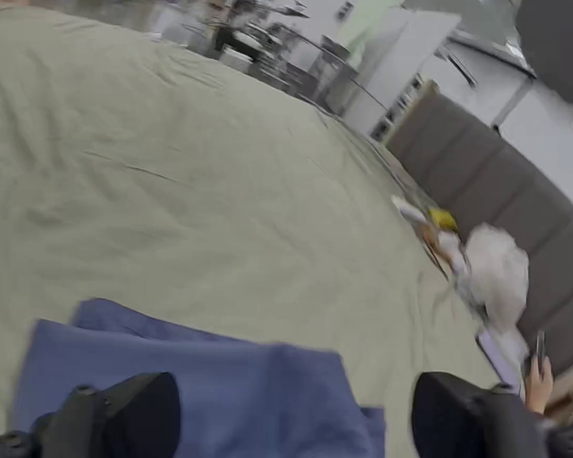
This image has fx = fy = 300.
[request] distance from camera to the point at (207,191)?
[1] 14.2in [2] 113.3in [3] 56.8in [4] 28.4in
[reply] 1
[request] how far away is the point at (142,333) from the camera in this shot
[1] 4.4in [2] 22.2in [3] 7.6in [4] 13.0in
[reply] 3
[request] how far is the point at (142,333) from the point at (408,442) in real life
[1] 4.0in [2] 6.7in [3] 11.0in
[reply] 3
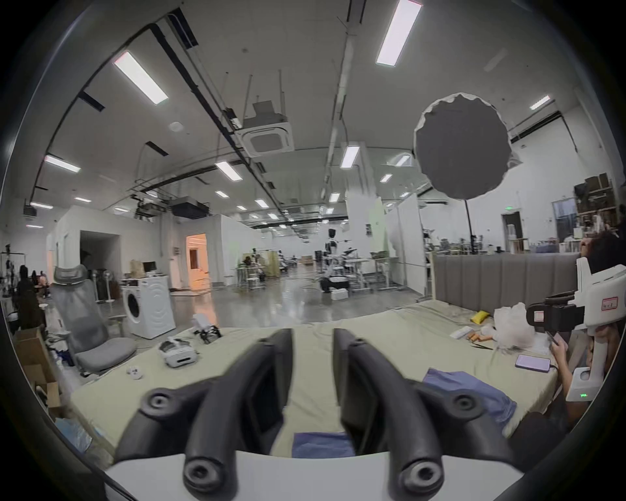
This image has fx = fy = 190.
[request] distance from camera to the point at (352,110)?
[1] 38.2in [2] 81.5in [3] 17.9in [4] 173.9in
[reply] 4
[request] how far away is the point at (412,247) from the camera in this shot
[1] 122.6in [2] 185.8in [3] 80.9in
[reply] 1
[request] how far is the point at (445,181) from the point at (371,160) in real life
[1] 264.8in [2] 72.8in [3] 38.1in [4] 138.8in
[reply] 1
